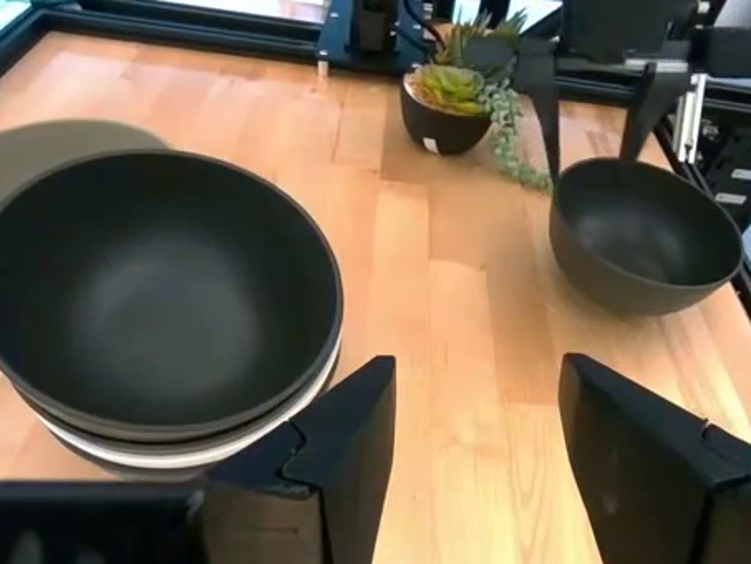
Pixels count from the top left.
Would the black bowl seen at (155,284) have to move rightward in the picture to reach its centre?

Yes

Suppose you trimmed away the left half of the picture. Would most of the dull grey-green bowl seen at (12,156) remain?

No

